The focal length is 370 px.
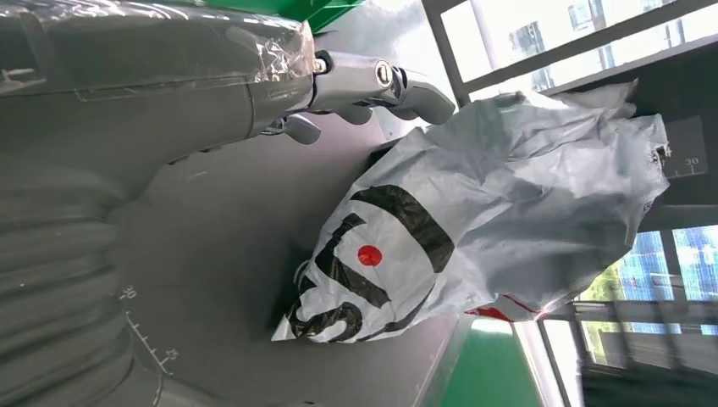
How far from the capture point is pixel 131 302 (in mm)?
220

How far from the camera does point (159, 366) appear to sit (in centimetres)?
22.5
